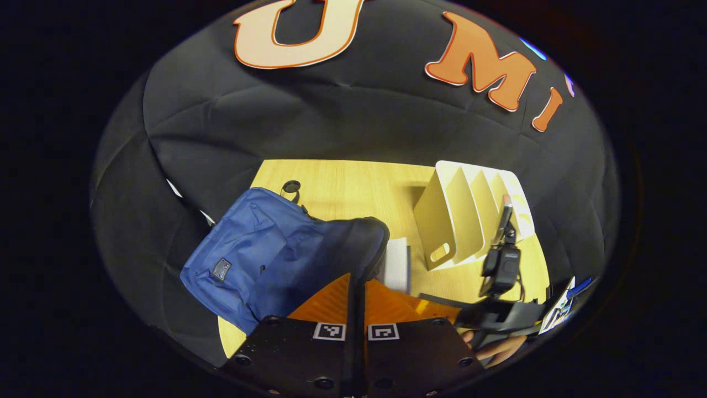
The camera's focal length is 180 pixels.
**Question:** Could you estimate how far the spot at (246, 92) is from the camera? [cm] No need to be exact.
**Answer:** 30 centimeters

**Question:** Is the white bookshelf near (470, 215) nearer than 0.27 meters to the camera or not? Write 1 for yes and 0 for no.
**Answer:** 0

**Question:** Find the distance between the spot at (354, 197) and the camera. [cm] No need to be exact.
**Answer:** 54 centimeters

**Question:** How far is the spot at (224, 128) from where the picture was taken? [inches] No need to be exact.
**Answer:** 15 inches

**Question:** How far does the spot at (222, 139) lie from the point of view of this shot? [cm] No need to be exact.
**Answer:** 42 centimeters

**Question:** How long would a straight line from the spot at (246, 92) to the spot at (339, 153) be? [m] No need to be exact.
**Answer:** 0.38 meters

